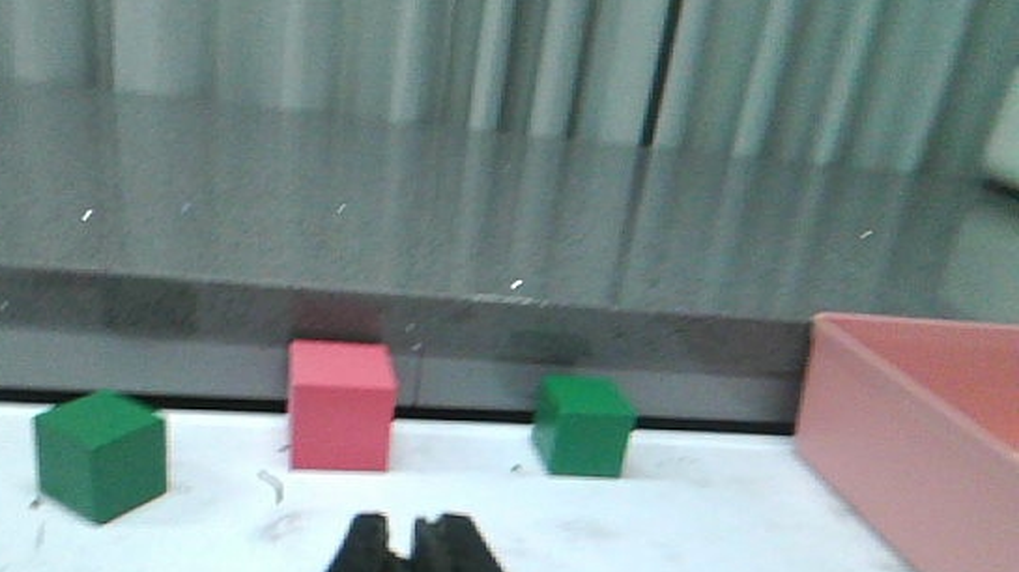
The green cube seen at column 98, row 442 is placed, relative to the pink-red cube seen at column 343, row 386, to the left in this shot.
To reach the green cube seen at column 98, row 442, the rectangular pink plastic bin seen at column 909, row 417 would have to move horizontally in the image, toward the left.
